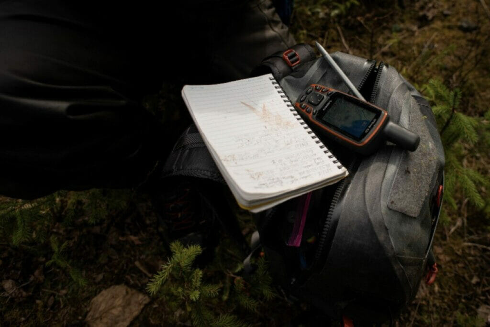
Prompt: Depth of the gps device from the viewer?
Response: Looks like 43.8 cm.

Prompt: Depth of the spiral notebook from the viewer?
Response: Looks like 43.8 cm.

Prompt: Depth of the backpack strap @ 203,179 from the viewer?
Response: Looks like 49.2 cm.

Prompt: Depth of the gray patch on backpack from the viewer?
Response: Looks like 42.2 cm.

